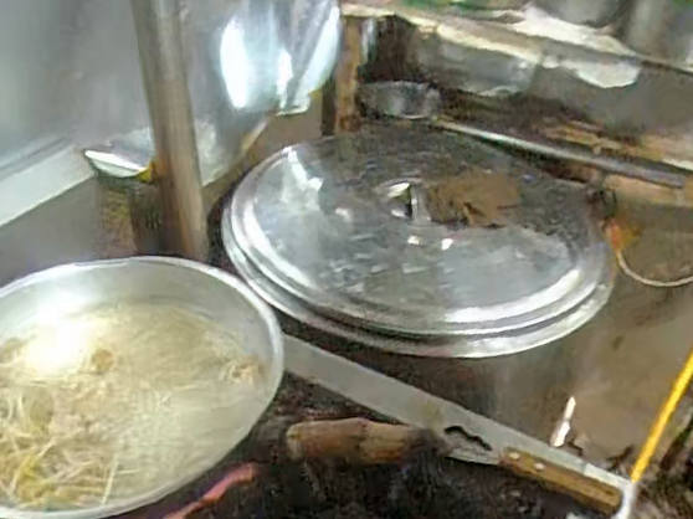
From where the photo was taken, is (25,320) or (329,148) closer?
(25,320)

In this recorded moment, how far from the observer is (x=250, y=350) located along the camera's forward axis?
27.92 inches

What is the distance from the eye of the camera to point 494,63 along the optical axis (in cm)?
128.2

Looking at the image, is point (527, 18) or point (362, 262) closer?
point (362, 262)

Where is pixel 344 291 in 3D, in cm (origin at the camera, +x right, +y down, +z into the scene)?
(-0.2, 3.8, 85.0)

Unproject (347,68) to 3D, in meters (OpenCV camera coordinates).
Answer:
(0.001, -0.325, 1.216)

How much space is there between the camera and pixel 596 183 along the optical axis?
46.46 inches

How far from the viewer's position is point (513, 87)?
1.297 meters

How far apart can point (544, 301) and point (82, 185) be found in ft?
1.882

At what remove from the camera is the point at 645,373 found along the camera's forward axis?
1528 mm

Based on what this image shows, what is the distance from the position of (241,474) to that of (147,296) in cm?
24.9

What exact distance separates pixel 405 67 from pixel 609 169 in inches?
16.48

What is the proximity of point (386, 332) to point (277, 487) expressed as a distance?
0.822 feet

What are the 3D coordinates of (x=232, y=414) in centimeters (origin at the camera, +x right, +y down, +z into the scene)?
(-10.2, 13.8, 64.0)

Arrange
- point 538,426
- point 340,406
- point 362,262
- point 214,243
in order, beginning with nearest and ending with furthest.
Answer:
1. point 340,406
2. point 362,262
3. point 214,243
4. point 538,426

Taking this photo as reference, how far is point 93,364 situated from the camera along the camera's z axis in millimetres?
692

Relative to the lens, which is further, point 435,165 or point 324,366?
point 435,165

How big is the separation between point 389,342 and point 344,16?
24.15 inches

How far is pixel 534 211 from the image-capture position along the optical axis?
1013 mm

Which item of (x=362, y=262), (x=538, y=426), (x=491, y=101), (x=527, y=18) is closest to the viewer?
(x=362, y=262)

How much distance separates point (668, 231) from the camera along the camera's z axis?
1.269 m

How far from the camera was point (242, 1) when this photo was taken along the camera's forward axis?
107.7 cm

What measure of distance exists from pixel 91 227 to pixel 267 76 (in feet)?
1.852
